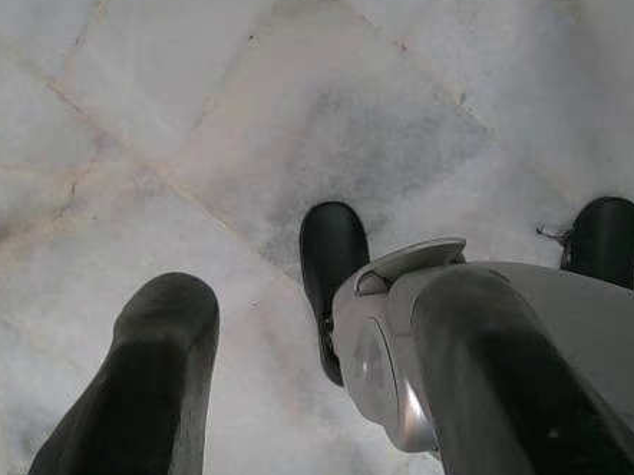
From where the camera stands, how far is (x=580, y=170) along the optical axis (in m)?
0.622

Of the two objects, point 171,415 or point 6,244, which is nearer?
point 171,415

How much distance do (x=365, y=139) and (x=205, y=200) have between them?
17.5 cm

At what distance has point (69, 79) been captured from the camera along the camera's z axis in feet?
1.913

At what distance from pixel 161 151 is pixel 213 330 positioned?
0.529 metres

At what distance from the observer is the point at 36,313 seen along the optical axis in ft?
1.989

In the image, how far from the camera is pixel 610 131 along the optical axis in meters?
0.620

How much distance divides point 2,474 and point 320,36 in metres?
0.597

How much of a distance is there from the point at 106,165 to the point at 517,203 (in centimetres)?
42.8

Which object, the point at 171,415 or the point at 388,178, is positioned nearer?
the point at 171,415

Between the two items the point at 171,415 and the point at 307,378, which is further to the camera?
the point at 307,378

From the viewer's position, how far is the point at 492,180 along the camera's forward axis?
2.027 ft

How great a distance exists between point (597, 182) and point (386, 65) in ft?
0.819

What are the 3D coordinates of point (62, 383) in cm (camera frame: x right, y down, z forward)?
(-28.4, 16.3, 61.5)

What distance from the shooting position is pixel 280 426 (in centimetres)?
62.8

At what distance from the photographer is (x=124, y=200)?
1.962 ft

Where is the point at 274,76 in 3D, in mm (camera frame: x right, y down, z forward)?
(-43, -160, 594)

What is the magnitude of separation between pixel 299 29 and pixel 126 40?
17.3cm

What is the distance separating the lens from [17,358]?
610mm

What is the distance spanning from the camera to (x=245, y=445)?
0.628m

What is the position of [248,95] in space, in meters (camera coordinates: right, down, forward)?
(-0.070, -0.143, 0.594)
